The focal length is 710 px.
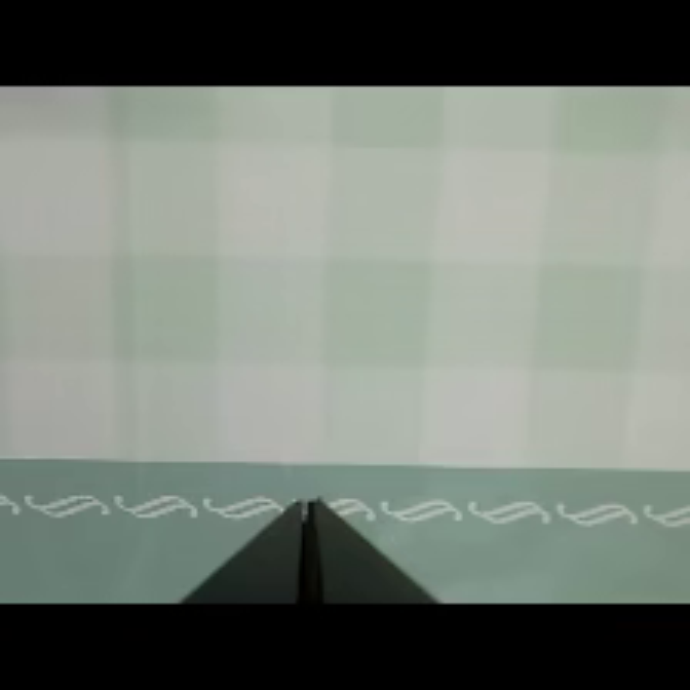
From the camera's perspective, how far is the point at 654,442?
0.293 metres

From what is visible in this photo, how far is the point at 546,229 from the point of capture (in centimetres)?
27.2

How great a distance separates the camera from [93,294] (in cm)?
27.6

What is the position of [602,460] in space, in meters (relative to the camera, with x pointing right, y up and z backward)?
(0.126, -0.032, -0.295)

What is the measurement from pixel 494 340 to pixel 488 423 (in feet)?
0.114

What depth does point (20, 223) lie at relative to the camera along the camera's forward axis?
269 millimetres

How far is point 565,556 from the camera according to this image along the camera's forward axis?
0.304 metres

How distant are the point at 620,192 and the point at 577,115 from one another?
33 millimetres

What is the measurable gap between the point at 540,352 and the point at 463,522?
78 mm

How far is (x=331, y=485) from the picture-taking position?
29.5 centimetres

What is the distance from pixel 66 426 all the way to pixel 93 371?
0.026 metres

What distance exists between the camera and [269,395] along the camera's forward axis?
0.286m

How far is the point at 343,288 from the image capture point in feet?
0.908

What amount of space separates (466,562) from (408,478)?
4.6cm

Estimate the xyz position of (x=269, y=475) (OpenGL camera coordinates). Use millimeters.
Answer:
(-12, -39, -293)

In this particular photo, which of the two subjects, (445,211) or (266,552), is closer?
(266,552)

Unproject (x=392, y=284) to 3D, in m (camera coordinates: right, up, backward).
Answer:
(0.037, 0.039, -0.277)

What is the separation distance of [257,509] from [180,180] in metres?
0.136

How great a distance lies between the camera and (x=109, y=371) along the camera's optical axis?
283 mm

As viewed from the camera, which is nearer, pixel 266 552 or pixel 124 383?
pixel 266 552
